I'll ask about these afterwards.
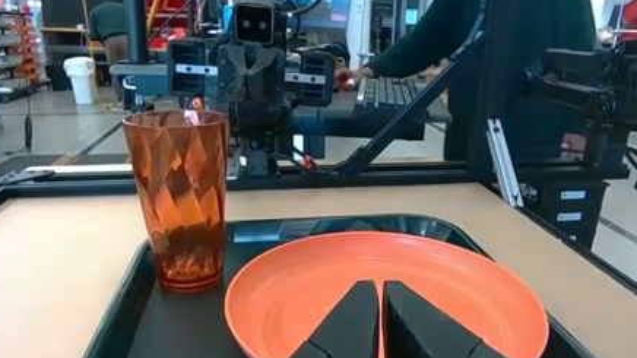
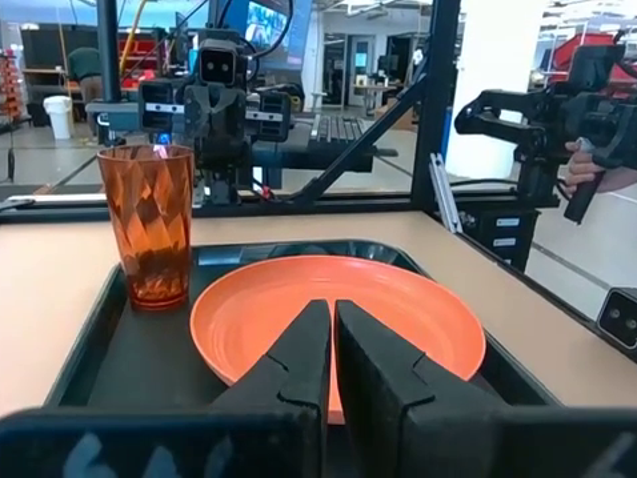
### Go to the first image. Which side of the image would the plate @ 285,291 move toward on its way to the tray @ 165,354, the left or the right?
left

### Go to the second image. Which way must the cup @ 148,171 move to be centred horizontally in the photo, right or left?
right

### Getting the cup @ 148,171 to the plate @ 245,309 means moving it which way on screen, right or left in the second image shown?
right

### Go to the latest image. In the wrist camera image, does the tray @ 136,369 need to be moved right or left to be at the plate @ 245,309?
right

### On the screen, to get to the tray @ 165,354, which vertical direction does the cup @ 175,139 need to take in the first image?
down

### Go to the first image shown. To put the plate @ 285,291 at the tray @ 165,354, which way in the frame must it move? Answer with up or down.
down

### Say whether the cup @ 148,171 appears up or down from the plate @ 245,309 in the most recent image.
up

